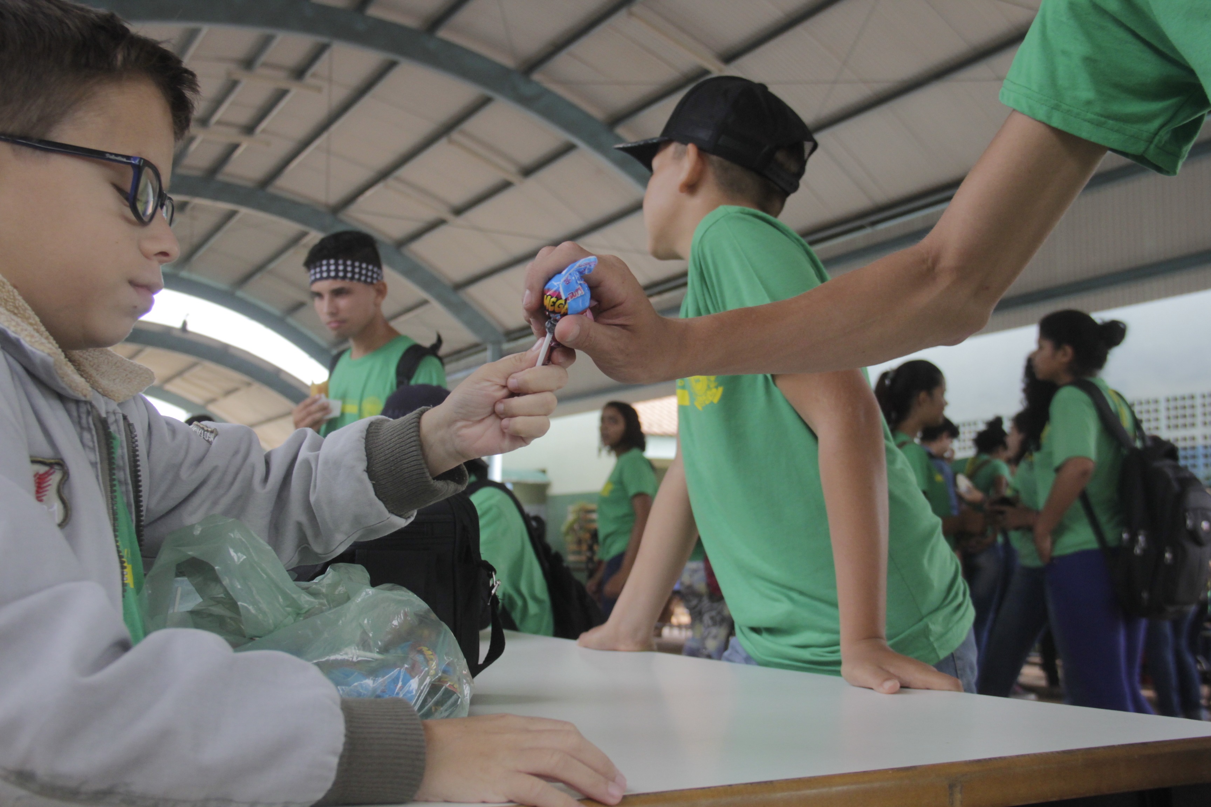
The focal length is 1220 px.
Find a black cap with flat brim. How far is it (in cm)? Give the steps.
Position in the image: (733, 127)
Edge pixels: (614, 146), (815, 139)
Size in the image = √((815 - 614)² + (146 - 139)²) = 201 px
Physical size ≈ 26.9 cm
Depth = focal length × physical size / size in the image = 1220 × 26.9 / 201 = 163.3 cm
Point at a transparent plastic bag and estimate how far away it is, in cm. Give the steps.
Position in the image: (309, 617)
Edge pixels: (156, 559), (469, 680)
Size in the image = √((469 - 156)² + (680 - 559)²) = 336 px
Physical size ≈ 28.3 cm
Depth = focal length × physical size / size in the image = 1220 × 28.3 / 336 = 102.8 cm
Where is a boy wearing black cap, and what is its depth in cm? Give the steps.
Position in the image: (780, 439)
Edge pixels: (693, 91), (853, 681)
Size in the image = √((853 - 693)² + (681 - 91)²) = 611 px
Physical size ≈ 72.0 cm
Depth = focal length × physical size / size in the image = 1220 × 72.0 / 611 = 143.8 cm
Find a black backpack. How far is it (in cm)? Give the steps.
Position in the image: (441, 571)
Edge pixels: (400, 530), (504, 649)
Size in the image = √((504 - 400)² + (649 - 530)²) = 158 px
Physical size ≈ 17.6 cm
Depth = focal length × physical size / size in the image = 1220 × 17.6 / 158 = 135.9 cm
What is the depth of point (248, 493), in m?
1.196
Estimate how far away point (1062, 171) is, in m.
1.138
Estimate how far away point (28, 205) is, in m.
0.944
